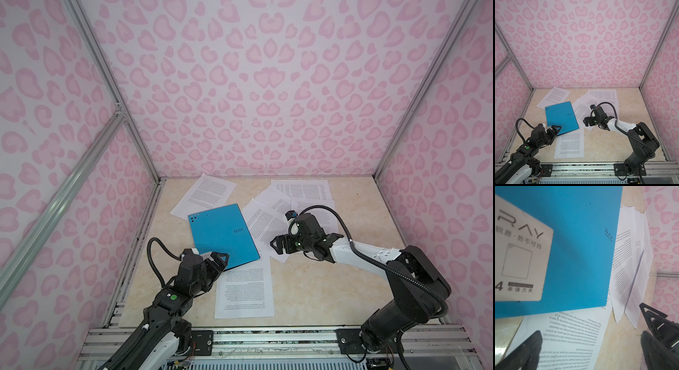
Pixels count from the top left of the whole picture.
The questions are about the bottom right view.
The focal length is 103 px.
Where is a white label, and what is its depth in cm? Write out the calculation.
Location: (510, 249)
Opposite edges: (500, 300), (522, 211)
Span in the image = √((522 - 500)² + (300 - 211)²) = 92 px
True span ≈ 8.0 cm
Distance from the camera = focal length × true span / span in the image = 103 × 8.0 / 92 = 9.0 cm
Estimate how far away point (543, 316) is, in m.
0.14
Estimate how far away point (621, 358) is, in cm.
37.4
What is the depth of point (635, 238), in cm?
38.9
